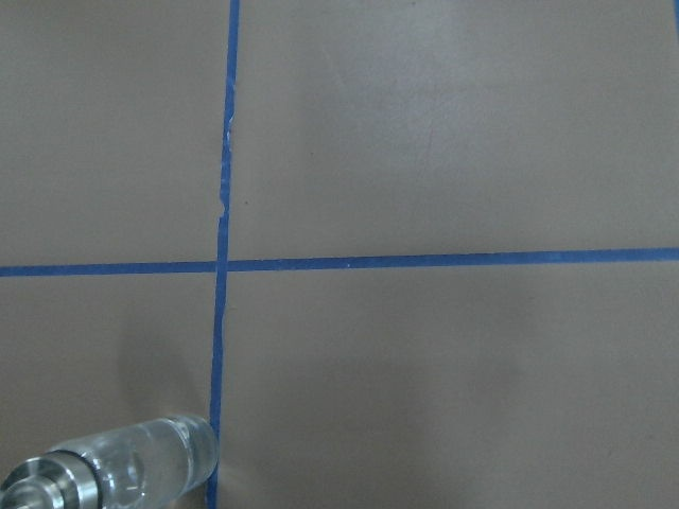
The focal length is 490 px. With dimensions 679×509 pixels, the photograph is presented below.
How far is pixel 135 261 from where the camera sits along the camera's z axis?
1.479 feet

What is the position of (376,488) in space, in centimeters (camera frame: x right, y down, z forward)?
(2.8, 18.7, 38.8)

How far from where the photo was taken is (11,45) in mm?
513

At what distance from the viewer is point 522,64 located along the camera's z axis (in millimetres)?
431

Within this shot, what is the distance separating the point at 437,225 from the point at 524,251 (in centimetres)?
7.4

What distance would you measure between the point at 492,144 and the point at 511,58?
8.2cm

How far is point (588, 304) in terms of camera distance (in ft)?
1.279

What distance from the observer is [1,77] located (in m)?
0.508

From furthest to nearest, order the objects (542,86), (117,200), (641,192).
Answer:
(117,200)
(542,86)
(641,192)

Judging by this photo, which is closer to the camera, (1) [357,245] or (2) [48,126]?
(1) [357,245]

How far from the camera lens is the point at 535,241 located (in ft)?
1.324

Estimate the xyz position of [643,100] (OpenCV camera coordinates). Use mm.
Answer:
(254, -128, 411)

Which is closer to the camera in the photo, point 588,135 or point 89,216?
point 588,135

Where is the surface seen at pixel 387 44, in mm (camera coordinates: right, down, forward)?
(43, -193, 452)

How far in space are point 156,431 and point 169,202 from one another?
0.206m

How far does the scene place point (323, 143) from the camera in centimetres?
44.5

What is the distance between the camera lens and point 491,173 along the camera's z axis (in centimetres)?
41.8

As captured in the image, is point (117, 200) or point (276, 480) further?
point (117, 200)

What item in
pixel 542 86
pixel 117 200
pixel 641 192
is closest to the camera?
pixel 641 192

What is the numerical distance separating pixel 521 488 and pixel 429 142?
0.289 m

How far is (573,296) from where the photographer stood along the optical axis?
0.392 m

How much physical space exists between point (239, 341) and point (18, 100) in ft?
1.131

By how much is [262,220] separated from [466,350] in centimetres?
20.8
